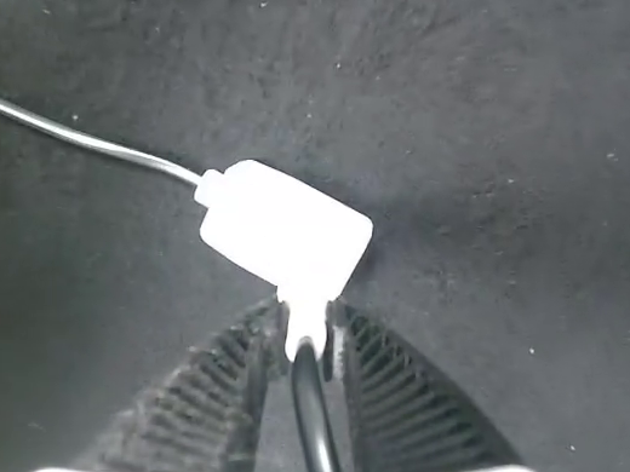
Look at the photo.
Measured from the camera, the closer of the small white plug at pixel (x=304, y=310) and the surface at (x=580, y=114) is the small white plug at pixel (x=304, y=310).
